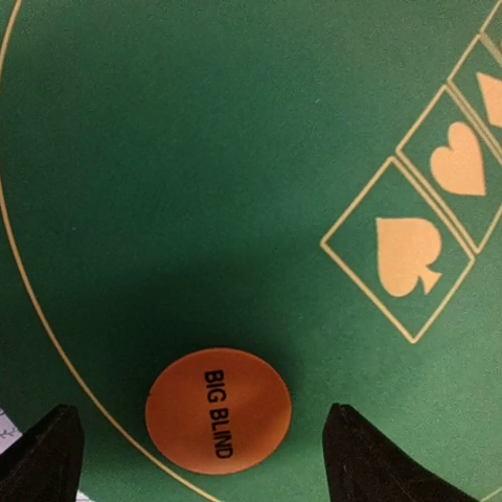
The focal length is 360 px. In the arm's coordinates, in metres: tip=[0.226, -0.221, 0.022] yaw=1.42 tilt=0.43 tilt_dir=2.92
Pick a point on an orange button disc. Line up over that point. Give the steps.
Orange button disc: pixel (219, 407)
Where the gripper would land: (203, 405)
Gap right in the image ~ 0.005 m
Gap up in the image ~ 0.000 m
Image right, in the arm's axes = (cos(yaw), sin(yaw)) = (cos(1.42), sin(1.42)) = (0.150, 0.989)
Image up, in the arm's axes = (-sin(yaw), cos(yaw)) = (-0.989, 0.150)
Move = gap right * image right + gap up * image up = 0.005 * (0.150, 0.989) + 0.000 * (-0.989, 0.150) = (0.001, 0.005) m
Goal = tip + move = (0.226, -0.221) + (0.001, 0.005) = (0.227, -0.216) m
Length of the move = sqrt(0.001**2 + 0.005**2) = 0.005 m
Lined up already (within 0.02 m)? 0.005 < 0.02, so yes
